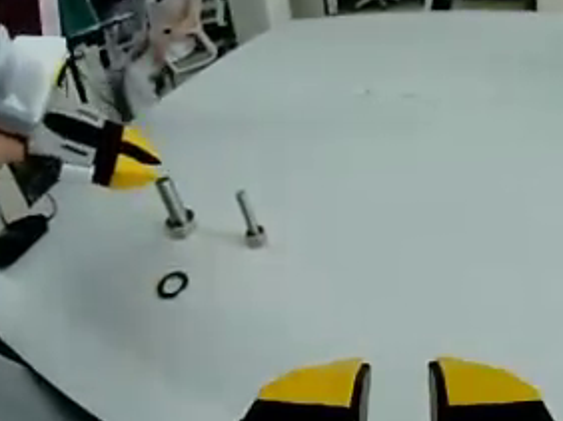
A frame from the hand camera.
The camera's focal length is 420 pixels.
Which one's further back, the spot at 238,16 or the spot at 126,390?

The spot at 238,16.

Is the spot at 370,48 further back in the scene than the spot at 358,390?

Yes.

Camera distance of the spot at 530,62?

62.8 cm.

